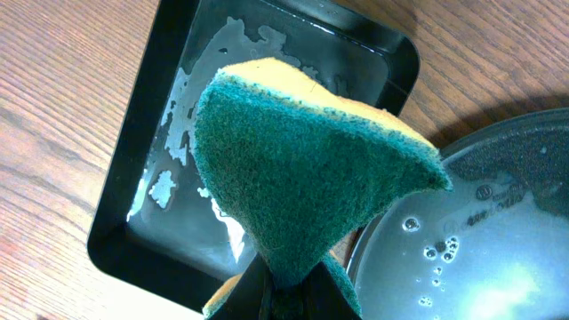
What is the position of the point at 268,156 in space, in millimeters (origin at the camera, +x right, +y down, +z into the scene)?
(-4, -1, 66)

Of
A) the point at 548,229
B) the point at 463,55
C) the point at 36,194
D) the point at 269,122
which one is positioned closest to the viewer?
the point at 269,122

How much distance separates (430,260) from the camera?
266 millimetres

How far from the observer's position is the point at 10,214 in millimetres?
287

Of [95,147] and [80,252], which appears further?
[80,252]

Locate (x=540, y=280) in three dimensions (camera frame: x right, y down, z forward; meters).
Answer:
(0.235, 0.111, 0.264)

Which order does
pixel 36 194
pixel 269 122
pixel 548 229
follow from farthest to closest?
pixel 36 194, pixel 548 229, pixel 269 122

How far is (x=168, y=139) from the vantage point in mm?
260

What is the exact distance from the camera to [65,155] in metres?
0.27

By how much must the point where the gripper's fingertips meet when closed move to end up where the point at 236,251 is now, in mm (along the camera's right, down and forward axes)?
(-48, 54, 183)

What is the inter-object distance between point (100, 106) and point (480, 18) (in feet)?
1.09

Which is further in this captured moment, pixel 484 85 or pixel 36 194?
pixel 36 194

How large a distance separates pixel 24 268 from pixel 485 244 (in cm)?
45.9

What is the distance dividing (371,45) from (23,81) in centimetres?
30.9

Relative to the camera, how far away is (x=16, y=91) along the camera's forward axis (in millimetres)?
261

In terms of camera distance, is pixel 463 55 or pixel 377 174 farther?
pixel 463 55

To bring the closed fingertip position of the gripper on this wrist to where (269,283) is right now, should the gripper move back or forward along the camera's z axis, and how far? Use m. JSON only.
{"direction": "back", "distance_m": 0.021}

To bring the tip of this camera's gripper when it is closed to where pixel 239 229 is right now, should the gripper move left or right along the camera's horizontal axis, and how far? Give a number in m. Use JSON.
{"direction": "left", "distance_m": 0.043}

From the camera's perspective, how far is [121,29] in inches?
9.67

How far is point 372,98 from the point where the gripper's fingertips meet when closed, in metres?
0.19

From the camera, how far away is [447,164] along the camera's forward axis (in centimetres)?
24.6

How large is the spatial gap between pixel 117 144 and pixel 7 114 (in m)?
0.14

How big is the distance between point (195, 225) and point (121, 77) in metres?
0.15

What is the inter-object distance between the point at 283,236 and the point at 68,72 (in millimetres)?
284

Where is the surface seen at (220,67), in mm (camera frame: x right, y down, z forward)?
(-56, -79, 245)

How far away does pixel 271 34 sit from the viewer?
0.24m

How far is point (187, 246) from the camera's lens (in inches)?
11.04
